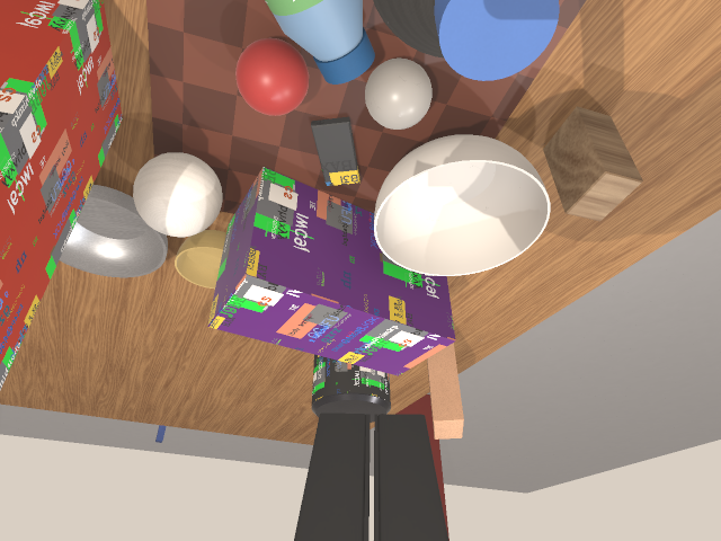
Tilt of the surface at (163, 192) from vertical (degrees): 41
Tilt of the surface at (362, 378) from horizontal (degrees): 90
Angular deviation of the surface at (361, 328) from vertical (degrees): 90
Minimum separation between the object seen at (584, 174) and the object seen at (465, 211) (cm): 0.8
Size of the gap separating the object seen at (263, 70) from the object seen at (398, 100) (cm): 3.2
